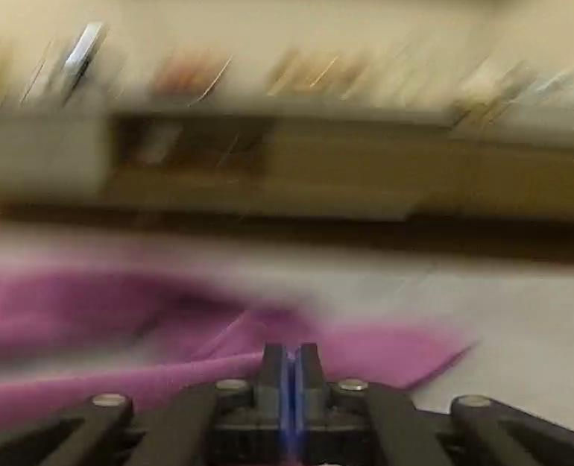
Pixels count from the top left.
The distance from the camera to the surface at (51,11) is 72.0 inches.
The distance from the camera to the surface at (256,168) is 66.4 inches.
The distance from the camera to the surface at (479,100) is 64.0 inches.
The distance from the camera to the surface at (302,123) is 61.8 inches.
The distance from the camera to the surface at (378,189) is 64.2 inches.
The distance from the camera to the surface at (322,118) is 61.4 inches.
